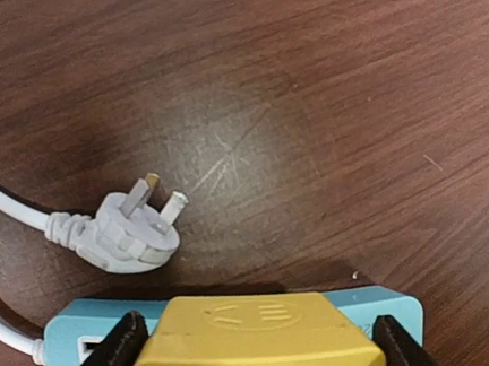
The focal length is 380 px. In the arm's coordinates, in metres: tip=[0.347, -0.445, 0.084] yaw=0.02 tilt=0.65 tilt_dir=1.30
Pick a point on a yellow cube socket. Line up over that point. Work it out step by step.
Yellow cube socket: at (272, 346)
Where the gripper would land: (261, 336)
Gap right in the picture ≈ -0.001 m
Gap up in the picture ≈ 0.002 m
Picture right, in the arm's axes = (cos(yaw), sin(yaw)) = (cos(0.02), sin(0.02)) = (1.000, 0.020)
Picture up, in the arm's axes = (-sin(yaw), cos(yaw)) = (-0.020, 1.000)
Move = gap right × picture right + gap up × picture up = -0.001 × (1.000, 0.020) + 0.002 × (-0.020, 1.000) = (-0.001, 0.002) m
Goal = tip + move = (0.347, -0.445) + (-0.001, 0.002) = (0.346, -0.443) m
Length of the move = √((-0.001)² + 0.002²) = 0.002 m
Lined up already (within 0.02 m)? 0.002 < 0.02, so yes
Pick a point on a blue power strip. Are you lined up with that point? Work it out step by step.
Blue power strip: at (85, 321)
Where the gripper would land: (261, 336)
Gap right in the picture ≈ -0.058 m
Gap up in the picture ≈ -0.010 m (as if seen from straight overhead; perspective puts the point's pixel above the landing spot)
Picture right, in the arm's axes = (cos(yaw), sin(yaw)) = (cos(0.02), sin(0.02)) = (1.000, 0.020)
Picture up, in the arm's axes = (-sin(yaw), cos(yaw)) = (-0.020, 1.000)
Move = gap right × picture right + gap up × picture up = -0.058 × (1.000, 0.020) + (-0.010) × (-0.020, 1.000) = (-0.058, -0.011) m
Goal = tip + move = (0.347, -0.445) + (-0.058, -0.011) = (0.289, -0.456) m
Length of the move = √((-0.058)² + (-0.011)²) = 0.059 m
Lined up (within 0.02 m)? 0.059 ≥ 0.02, so no
